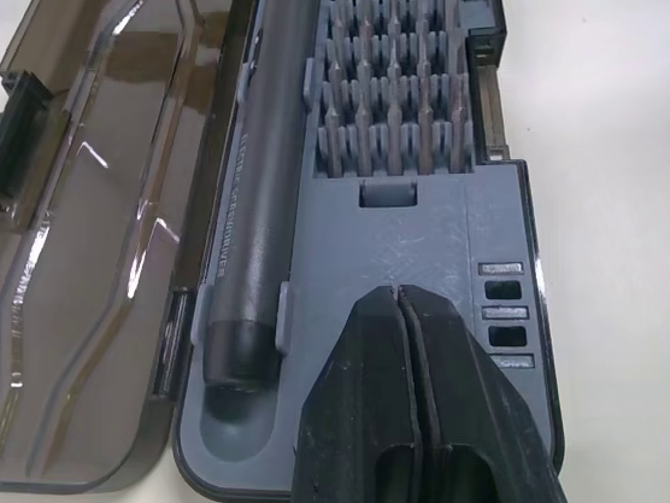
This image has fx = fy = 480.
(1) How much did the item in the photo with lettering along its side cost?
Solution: The photo cannot show what the item cost.
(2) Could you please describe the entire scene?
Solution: An open case with a translucent brownish lid lies on a pale surface. Its grey tray holds a dark, cylindrical electric screwdriver beside several rows of metal bits. The black jaws of a gripper extend over the tray from the bottom of the view.
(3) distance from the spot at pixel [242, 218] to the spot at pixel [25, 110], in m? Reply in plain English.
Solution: I'd say 0.109 m.
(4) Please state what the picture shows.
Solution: The picture shows an open electric screwdriver kit on a pale surface, with a dark gripper positioned above it.
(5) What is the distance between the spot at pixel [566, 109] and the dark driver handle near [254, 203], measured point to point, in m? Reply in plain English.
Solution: Just about 0.093 m.
